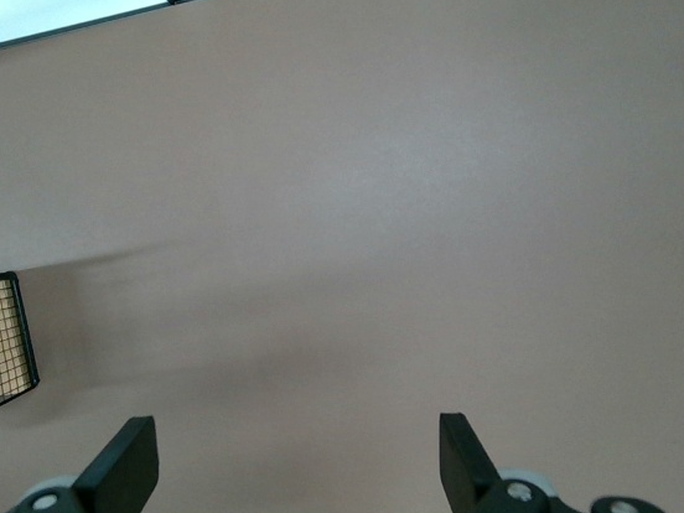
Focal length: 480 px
Query: camera to the spot at x=127, y=164 distance pls
Use metres.
Result: 0.619
Query: What's the range from the camera to the spot at x=325, y=203? Use metres.
Result: 0.620
Query: From the camera, how far is the spot at x=589, y=257? Use metres.
Result: 0.620
Query: What is the Euclidean distance between the spot at x=429, y=342 and the spot at x=325, y=203? Use metres.
Result: 0.226
Query: Give me the range from the camera to the spot at x=561, y=483. Use metres.
Result: 0.641
Query: How far does the spot at x=161, y=115 lie from the point of view of this shot? Use metres.
Result: 0.615
